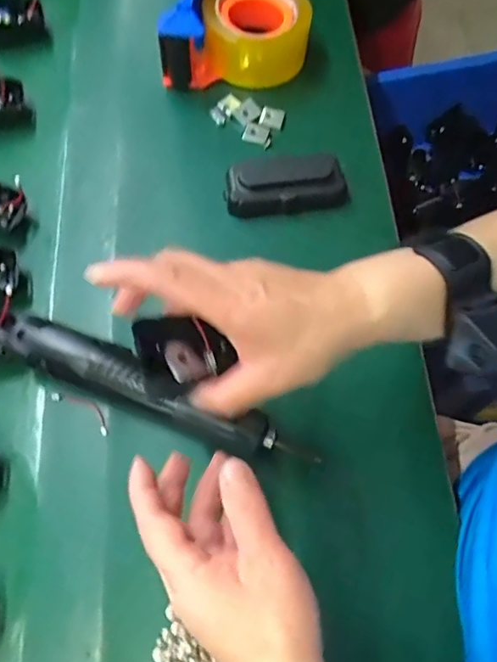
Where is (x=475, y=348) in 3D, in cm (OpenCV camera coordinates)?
(11.5, 0.9, 25.8)

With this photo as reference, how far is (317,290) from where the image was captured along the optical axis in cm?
26.9

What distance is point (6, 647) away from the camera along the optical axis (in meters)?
0.34

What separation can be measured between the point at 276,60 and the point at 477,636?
49.5cm

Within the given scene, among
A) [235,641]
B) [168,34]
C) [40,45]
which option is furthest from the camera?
[40,45]

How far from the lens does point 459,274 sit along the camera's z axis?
0.28 metres

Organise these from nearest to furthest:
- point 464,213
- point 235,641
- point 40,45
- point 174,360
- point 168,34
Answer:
point 235,641
point 174,360
point 168,34
point 40,45
point 464,213

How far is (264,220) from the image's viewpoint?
47.0 centimetres

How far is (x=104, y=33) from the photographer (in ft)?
2.02

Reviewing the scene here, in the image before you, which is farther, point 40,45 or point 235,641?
point 40,45

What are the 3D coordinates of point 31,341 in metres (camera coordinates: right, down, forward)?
(-0.157, 0.008, 0.378)

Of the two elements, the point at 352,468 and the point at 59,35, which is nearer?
the point at 352,468

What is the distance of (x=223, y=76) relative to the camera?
0.51 metres

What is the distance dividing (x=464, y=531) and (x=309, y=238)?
276mm

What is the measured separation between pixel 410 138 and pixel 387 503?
2.238 feet

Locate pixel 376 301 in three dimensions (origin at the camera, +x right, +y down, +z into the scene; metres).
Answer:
(0.070, -0.016, 0.277)

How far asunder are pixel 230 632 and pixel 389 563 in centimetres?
16.4

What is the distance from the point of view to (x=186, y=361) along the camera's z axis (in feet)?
0.98

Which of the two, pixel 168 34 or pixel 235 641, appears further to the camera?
pixel 168 34

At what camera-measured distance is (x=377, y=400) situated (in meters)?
0.36

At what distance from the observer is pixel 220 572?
0.790 ft

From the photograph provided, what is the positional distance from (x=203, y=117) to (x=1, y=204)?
0.20 metres

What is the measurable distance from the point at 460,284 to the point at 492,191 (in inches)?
23.11
